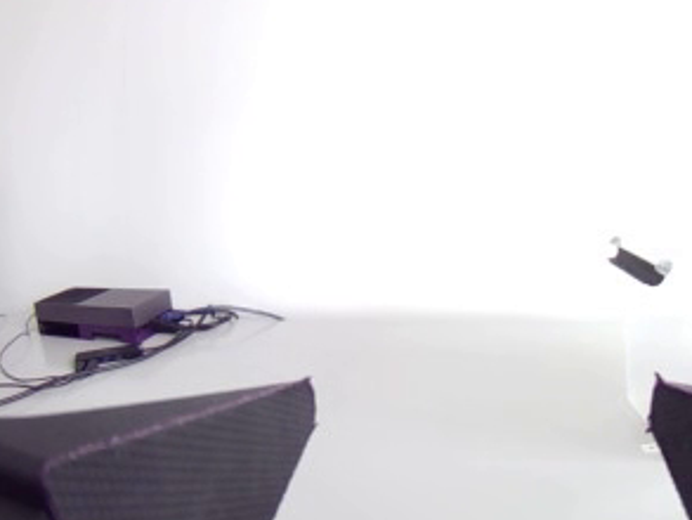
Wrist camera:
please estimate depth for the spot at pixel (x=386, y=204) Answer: Approx. 79.8 centimetres.
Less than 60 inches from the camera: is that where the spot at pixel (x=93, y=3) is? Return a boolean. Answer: True
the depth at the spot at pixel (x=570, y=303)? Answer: Approx. 75.6 centimetres.
